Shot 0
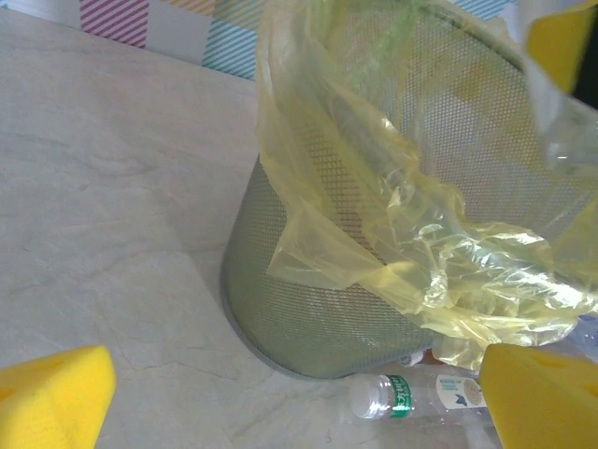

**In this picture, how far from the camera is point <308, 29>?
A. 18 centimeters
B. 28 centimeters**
A

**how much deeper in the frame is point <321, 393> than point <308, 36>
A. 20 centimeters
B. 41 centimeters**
A

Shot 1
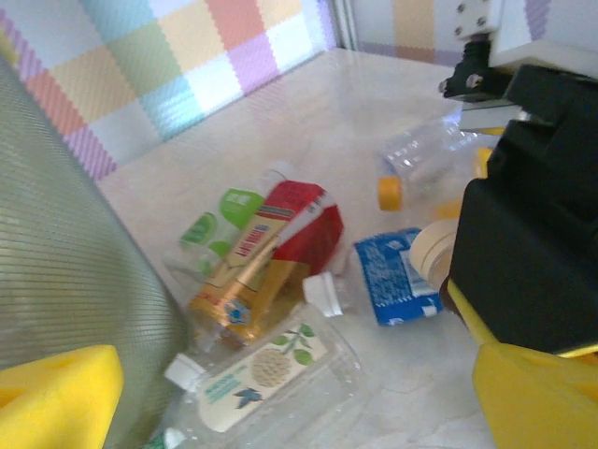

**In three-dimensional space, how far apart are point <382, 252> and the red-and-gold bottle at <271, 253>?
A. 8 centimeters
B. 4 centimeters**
A

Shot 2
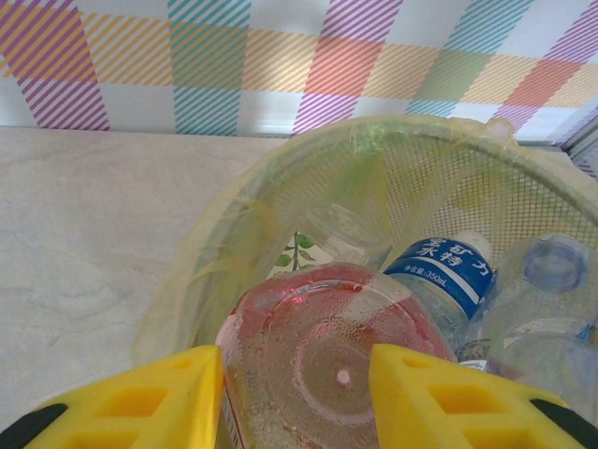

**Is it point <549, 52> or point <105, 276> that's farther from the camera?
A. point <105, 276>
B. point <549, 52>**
B

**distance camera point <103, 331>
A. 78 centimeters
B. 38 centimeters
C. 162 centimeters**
B

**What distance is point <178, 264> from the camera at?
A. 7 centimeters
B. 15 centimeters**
B

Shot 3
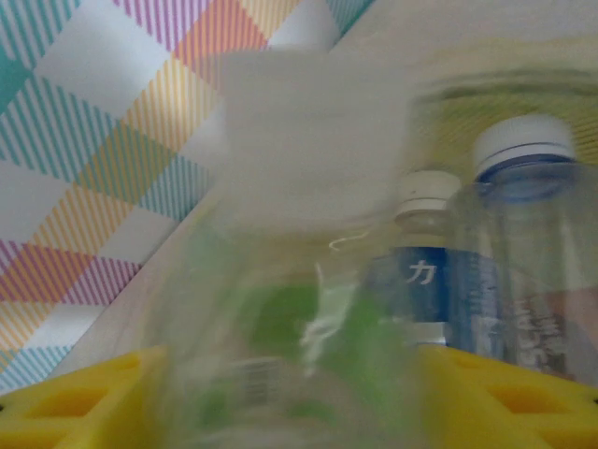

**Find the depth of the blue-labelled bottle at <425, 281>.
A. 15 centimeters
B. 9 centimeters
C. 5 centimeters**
A

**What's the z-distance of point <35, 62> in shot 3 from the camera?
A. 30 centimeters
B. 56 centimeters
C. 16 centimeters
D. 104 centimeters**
A

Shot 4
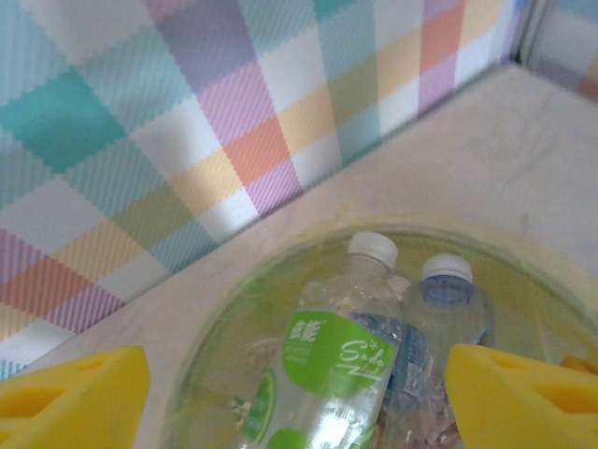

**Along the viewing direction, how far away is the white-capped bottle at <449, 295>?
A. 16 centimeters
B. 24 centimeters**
B

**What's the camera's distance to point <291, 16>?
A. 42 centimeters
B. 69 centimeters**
A

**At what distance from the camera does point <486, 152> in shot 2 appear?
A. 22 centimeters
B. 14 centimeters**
A

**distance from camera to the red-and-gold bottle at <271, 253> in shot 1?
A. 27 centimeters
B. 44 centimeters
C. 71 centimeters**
A

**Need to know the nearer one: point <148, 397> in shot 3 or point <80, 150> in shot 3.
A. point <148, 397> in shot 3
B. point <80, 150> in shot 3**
A

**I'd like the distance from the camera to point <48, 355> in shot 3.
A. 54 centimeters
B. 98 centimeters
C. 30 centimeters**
A

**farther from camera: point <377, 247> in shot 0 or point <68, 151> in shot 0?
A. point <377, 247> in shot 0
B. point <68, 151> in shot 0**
B

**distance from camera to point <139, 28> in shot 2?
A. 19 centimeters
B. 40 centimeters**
B

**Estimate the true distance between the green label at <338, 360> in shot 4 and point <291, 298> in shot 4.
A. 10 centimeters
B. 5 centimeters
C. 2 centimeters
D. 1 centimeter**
A

